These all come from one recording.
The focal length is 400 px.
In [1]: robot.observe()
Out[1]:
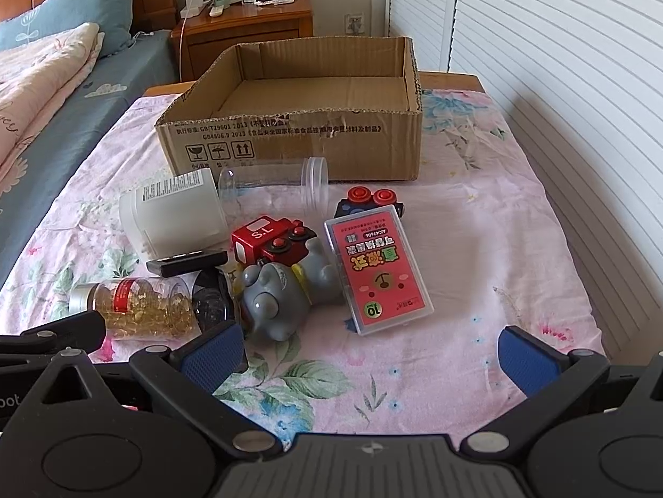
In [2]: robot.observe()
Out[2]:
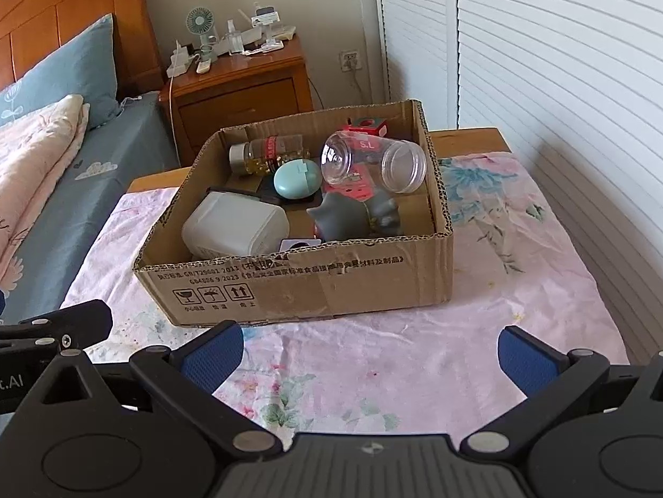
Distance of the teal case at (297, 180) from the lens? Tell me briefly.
Roughly 0.401 metres from the viewpoint.

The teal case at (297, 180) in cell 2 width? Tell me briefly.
Roughly 0.051 metres.

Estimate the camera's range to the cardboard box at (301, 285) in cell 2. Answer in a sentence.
The camera is 0.292 metres from the cardboard box at (301, 285) in cell 2.

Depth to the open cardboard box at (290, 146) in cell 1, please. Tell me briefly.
Around 0.353 metres.

